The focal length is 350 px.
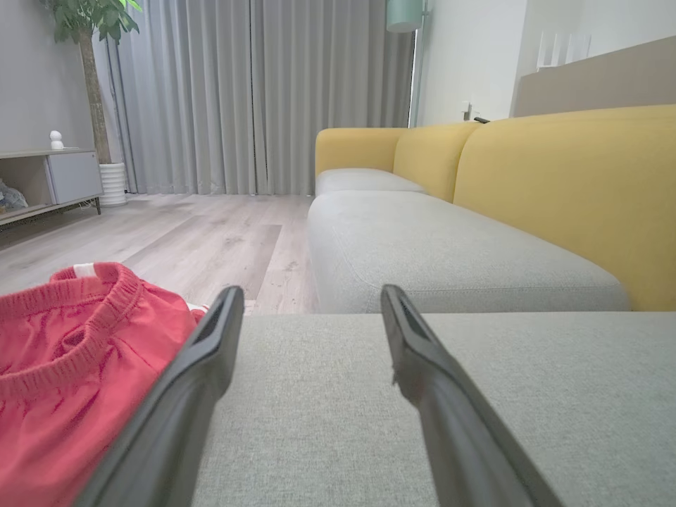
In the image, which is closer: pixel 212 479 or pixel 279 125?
pixel 212 479

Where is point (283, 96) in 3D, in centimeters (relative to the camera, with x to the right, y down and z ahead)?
(-54.8, -157.2, 346.0)

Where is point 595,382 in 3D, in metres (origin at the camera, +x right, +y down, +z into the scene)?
(0.225, 0.113, 0.307)

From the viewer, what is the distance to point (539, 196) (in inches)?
41.90

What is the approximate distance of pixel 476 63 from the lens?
7.154 feet

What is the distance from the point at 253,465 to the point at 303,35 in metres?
3.826

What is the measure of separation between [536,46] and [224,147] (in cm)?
280.0

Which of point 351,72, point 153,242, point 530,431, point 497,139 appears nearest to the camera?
point 530,431

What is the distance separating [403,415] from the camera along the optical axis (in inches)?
10.31

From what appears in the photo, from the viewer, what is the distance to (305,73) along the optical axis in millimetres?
3420

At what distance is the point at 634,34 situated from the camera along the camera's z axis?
55.35 inches

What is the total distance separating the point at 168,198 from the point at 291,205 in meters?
1.253

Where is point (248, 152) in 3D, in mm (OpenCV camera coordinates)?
(-932, -1057, 3579)

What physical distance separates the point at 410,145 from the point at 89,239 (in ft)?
6.941

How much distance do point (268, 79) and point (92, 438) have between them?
3.746 metres

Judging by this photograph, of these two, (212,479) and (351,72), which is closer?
(212,479)

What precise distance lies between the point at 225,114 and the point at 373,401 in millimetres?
3707

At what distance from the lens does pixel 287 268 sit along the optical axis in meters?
1.631

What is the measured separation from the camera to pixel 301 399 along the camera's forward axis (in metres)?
0.274

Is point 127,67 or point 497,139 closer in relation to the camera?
point 497,139

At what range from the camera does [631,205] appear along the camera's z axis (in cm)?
75.6

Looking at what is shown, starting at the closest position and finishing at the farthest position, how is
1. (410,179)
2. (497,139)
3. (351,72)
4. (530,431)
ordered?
(530,431) → (497,139) → (410,179) → (351,72)

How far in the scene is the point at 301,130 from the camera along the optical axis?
3.575 metres
